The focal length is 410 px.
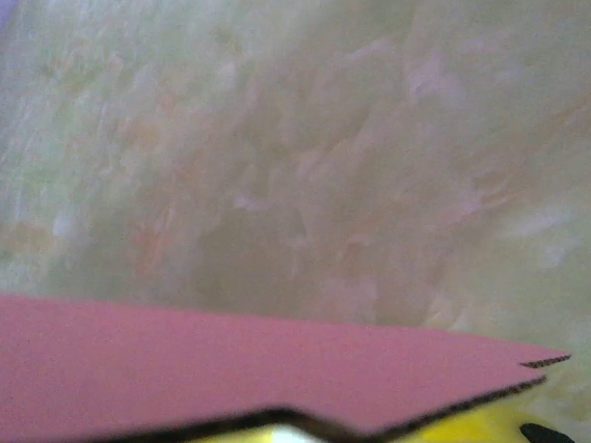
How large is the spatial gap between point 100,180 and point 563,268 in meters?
0.242

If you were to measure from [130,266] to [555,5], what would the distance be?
202 mm

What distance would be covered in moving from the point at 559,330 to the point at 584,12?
2.92 inches

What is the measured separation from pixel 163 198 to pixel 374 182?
11.6 cm

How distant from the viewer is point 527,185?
0.311ft

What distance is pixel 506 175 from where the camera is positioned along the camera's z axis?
0.322 feet

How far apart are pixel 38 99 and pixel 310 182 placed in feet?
1.048

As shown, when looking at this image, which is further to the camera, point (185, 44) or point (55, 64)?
point (55, 64)

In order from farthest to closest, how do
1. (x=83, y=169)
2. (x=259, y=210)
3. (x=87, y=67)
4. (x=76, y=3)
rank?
(x=76, y=3)
(x=87, y=67)
(x=83, y=169)
(x=259, y=210)

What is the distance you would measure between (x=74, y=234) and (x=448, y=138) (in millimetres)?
240

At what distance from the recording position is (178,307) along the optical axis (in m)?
0.178

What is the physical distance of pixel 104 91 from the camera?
0.867ft

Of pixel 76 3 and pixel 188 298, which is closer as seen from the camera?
pixel 188 298

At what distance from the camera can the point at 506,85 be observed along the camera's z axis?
0.101 m

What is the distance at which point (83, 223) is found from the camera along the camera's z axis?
254 mm

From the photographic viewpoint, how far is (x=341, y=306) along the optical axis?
124 millimetres

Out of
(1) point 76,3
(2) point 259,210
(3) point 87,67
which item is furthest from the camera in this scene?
(1) point 76,3

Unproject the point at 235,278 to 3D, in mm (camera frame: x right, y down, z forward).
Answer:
(-23, 22, 157)

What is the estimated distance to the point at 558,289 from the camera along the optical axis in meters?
0.087

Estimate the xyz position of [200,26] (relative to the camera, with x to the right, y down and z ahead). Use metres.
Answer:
(-0.046, -0.096, 0.200)

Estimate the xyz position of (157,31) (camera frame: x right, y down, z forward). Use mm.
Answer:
(-77, -106, 230)

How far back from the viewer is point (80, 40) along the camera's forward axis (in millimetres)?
306
